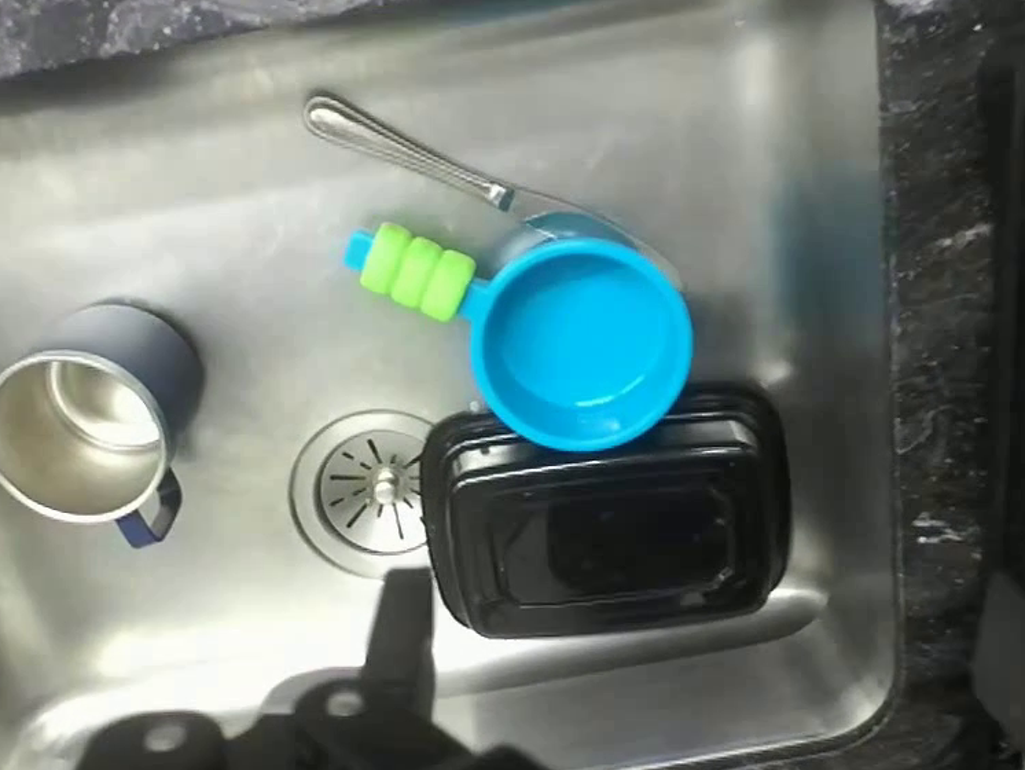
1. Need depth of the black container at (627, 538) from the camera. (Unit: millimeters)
583
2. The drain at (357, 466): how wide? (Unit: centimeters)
7.8
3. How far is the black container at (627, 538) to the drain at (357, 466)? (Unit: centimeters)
16.8
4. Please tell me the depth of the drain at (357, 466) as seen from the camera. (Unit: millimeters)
611
